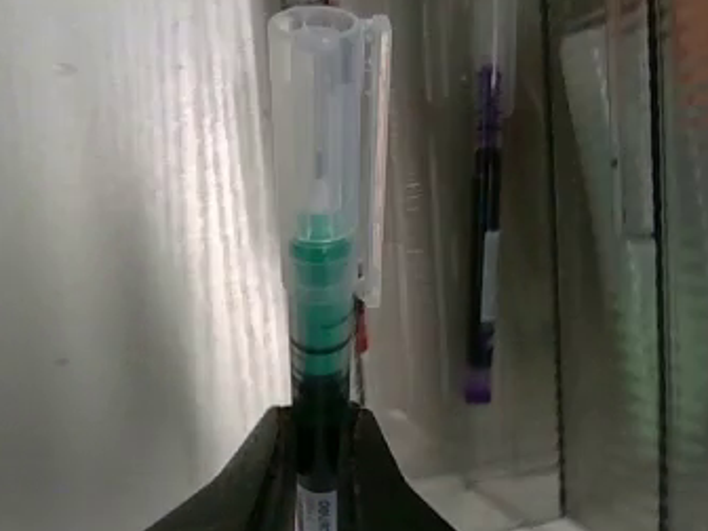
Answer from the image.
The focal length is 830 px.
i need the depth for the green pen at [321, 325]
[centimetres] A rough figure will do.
Roughly 12 cm.

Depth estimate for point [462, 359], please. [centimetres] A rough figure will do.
Approximately 29 cm.

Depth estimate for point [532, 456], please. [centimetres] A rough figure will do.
Roughly 30 cm from the viewpoint.

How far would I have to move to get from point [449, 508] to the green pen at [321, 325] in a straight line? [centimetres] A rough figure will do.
Straight line: 19 cm.

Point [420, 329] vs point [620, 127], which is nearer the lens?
The nearer one is point [620, 127].

